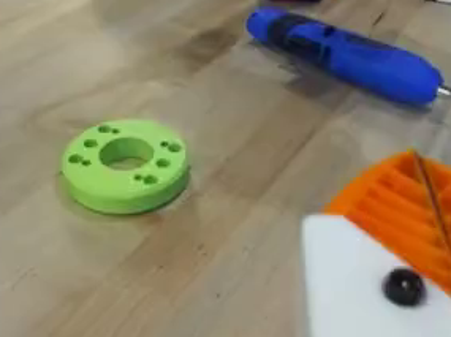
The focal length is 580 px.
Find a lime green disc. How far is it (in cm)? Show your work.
Location: (124, 159)
Edges: (62, 167), (187, 167)
Size in the image = 187 − 62 = 125 px
Actual size ≈ 8.5 cm
Depth = focal length × actual size ÷ size in the image = 580 × 8.5 ÷ 125 = 39.4 cm
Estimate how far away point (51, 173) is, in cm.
41.8
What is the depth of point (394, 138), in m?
0.495
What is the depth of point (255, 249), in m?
0.379
